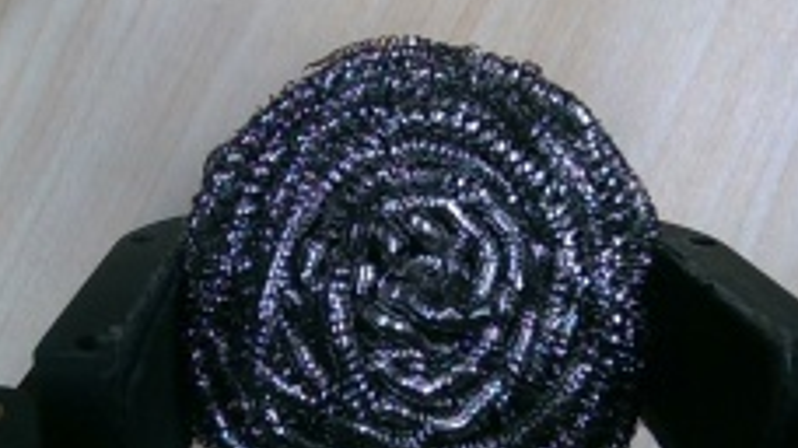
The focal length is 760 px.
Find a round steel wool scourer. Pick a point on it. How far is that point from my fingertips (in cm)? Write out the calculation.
Where the fingertips would meet: at (411, 274), depth ≈ 11.4 cm
Round steel wool scourer: at (421, 232), depth ≈ 8.5 cm
Forward = object depth − fingertip depth = 8.5 − 11.4 = -2.9 cm
Right of the fingertips ≈ -0.1 cm
Down from the fingertips ≈ -0.7 cm
Total distance = √(forward² + right² + down²) = √((-2.9)² + (-0.1)² + (-0.7)²) = 3.0 cm
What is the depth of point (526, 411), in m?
0.085
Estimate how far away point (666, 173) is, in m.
0.145
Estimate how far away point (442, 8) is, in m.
0.148
